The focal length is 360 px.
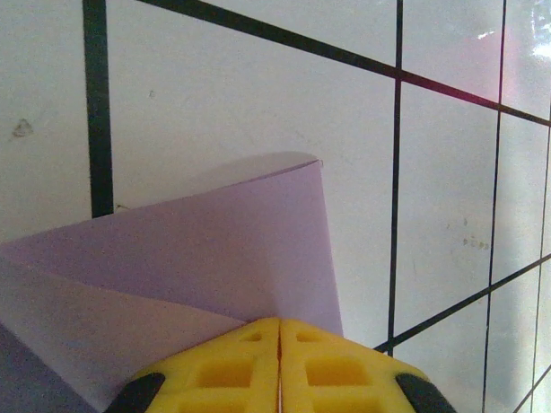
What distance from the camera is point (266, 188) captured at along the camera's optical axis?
0.092 metres

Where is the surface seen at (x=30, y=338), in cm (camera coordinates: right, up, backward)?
(-4.2, -2.3, -6.0)

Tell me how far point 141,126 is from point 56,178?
0.060 ft

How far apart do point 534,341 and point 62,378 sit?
12.52 inches

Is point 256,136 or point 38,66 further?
point 256,136

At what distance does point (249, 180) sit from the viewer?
8.8 centimetres

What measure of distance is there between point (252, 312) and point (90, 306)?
0.129 ft

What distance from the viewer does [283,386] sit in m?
0.061

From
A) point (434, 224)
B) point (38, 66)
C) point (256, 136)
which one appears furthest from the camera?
point (434, 224)

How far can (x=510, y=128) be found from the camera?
204mm

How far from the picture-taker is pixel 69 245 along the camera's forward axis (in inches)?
2.49

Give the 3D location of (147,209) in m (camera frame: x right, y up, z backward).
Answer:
(-0.026, -0.001, -0.072)

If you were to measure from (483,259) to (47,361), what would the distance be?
199 mm

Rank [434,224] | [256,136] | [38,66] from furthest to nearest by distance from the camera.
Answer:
[434,224] > [256,136] > [38,66]

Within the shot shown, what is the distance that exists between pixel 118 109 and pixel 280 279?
0.058m

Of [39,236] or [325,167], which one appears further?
[325,167]

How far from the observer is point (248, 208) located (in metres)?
0.088

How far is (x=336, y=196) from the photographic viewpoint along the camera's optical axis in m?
0.110

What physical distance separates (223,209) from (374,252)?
64 mm

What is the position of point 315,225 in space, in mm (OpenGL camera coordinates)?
(12, -6, -104)

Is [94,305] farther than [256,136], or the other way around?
[256,136]

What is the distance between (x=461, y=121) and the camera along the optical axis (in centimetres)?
16.2

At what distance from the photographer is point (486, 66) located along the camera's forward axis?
0.579ft
